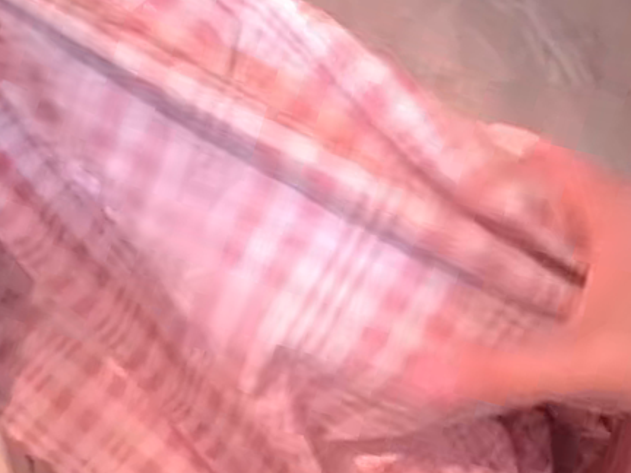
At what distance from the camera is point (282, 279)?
352mm

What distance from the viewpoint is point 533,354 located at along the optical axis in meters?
0.307

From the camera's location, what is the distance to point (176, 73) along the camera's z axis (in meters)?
0.317

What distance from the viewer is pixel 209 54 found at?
0.346 metres

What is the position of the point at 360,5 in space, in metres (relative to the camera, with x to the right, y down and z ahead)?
(0.040, -0.205, 0.895)

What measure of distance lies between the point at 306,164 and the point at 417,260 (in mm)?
57

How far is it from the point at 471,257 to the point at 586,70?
584mm

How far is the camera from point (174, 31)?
34.3 cm

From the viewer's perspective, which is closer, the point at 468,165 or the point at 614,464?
the point at 468,165

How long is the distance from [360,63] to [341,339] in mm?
96

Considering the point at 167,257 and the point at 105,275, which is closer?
the point at 167,257

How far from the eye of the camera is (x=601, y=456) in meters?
0.610

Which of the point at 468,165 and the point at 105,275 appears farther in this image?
the point at 105,275

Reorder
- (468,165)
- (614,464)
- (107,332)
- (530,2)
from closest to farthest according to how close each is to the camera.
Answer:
(468,165) < (107,332) < (614,464) < (530,2)

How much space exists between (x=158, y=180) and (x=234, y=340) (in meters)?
0.063

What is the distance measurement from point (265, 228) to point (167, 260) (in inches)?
1.50

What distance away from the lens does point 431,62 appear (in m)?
0.867

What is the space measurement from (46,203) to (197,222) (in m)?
0.080

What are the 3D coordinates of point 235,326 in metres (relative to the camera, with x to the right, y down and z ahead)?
(-0.028, 0.032, 0.360)

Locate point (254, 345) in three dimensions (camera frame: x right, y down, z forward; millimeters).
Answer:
(-21, 38, 356)

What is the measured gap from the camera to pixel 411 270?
0.348 m

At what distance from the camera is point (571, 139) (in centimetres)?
83.3

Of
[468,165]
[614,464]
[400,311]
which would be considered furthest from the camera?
[614,464]
